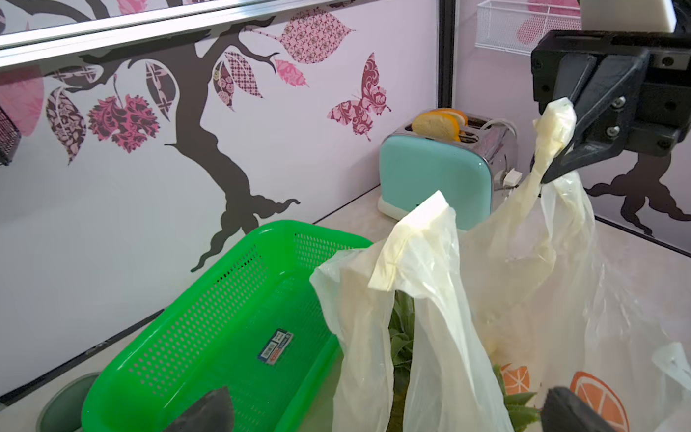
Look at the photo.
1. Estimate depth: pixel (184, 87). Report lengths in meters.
I'd say 0.575m.
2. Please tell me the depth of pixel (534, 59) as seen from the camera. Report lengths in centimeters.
It's 23.0cm away.
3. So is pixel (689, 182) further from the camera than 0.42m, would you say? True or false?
true
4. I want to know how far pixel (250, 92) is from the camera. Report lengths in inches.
Close to 25.1in.
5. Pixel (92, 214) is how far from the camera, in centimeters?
Somewhere near 56.2cm.
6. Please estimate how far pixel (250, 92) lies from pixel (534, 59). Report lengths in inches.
Roughly 20.6in.
